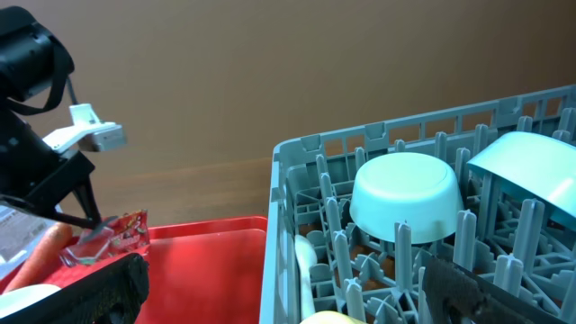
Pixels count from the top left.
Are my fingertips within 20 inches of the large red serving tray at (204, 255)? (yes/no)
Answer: Yes.
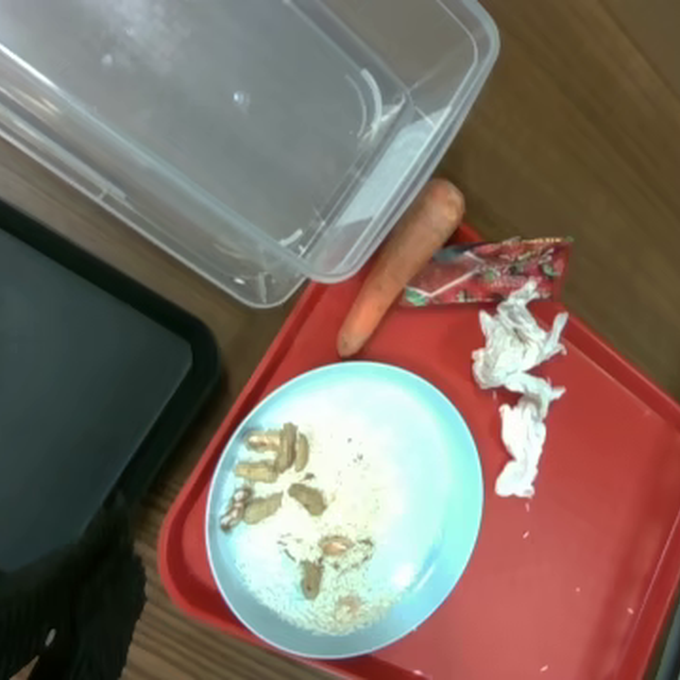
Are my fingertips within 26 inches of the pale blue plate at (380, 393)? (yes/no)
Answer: Yes.
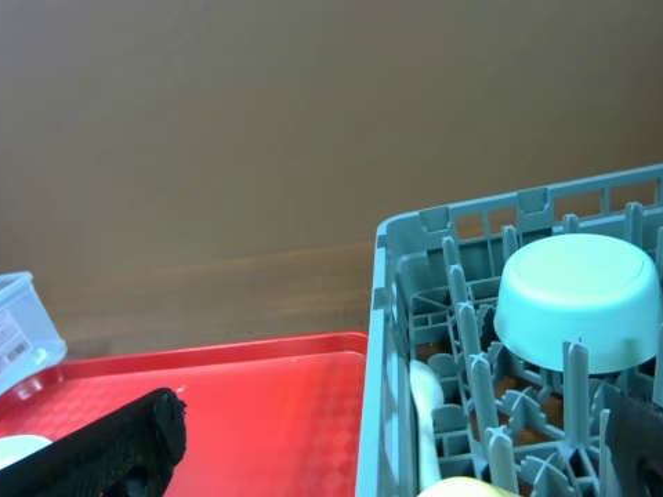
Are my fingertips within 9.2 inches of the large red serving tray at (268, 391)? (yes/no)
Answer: No.
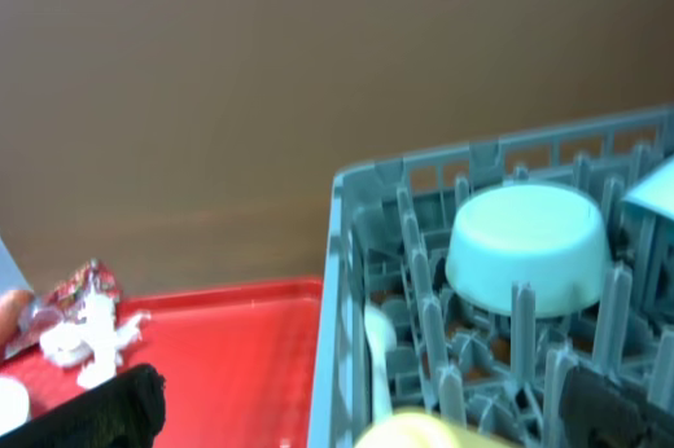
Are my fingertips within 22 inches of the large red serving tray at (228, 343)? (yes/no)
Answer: Yes.
